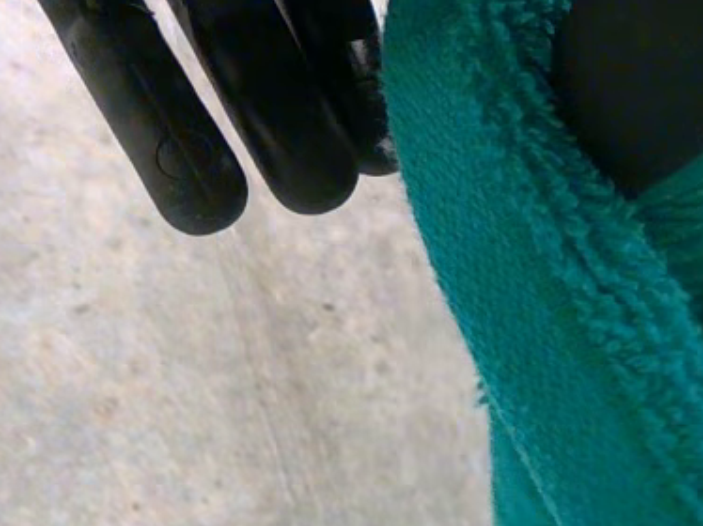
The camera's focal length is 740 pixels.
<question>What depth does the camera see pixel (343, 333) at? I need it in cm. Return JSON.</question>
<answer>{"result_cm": 71.4}</answer>
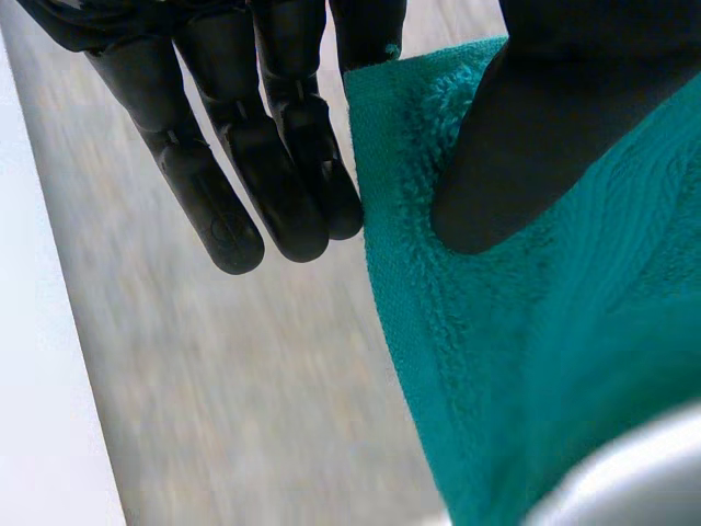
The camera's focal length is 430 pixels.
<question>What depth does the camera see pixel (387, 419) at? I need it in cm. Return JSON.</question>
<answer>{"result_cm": 50.6}</answer>
